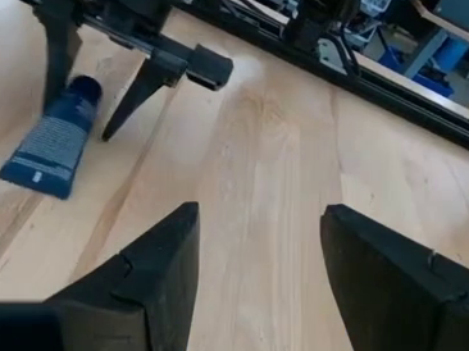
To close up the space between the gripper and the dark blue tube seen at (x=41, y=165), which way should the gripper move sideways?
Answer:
left
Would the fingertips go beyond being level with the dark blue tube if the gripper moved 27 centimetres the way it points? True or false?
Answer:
true
